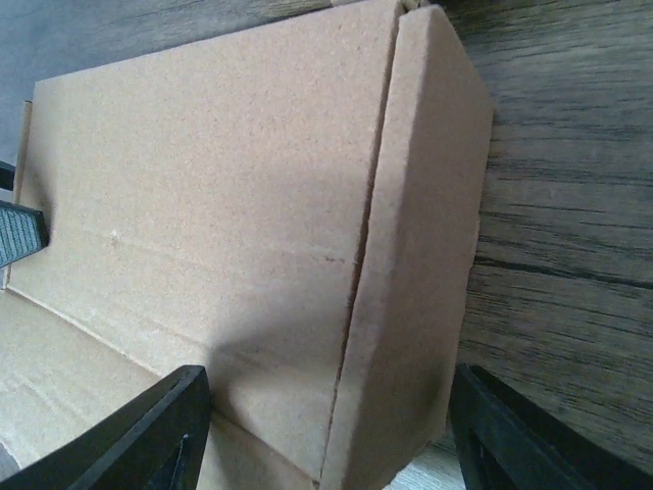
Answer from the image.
Query: Should the hand be moved left or right to match up with the box at (257, 196)?
Result: left
Query: Find the depth of the box at (257, 196).
Result: approx. 8.4 cm
Query: In the gripper's own coordinates, how far up or down is the box at (257, 196) from its approach axis?
Result: 4.5 cm up
